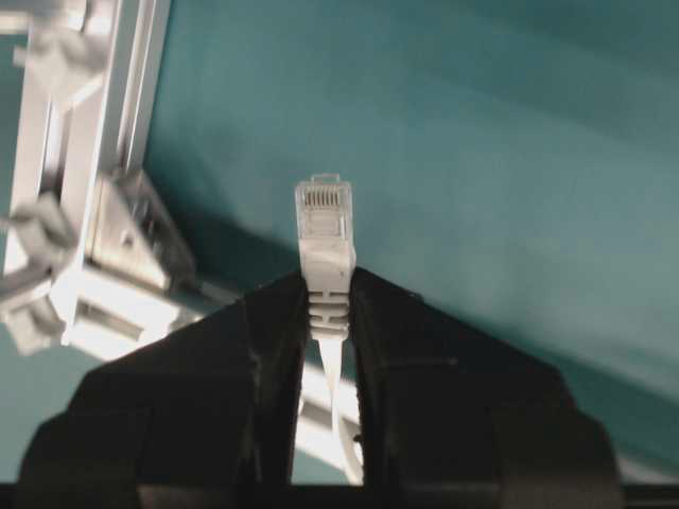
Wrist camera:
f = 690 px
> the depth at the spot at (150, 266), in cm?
About 22.5 centimeters.
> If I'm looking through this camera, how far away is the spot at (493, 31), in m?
Roughly 0.198 meters.
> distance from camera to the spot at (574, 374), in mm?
Depth: 217 millimeters.
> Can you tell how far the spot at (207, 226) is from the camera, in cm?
Somewhere near 24.5 centimeters.
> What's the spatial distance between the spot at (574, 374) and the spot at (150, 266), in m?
My estimate is 0.140 meters.
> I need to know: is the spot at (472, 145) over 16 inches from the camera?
No
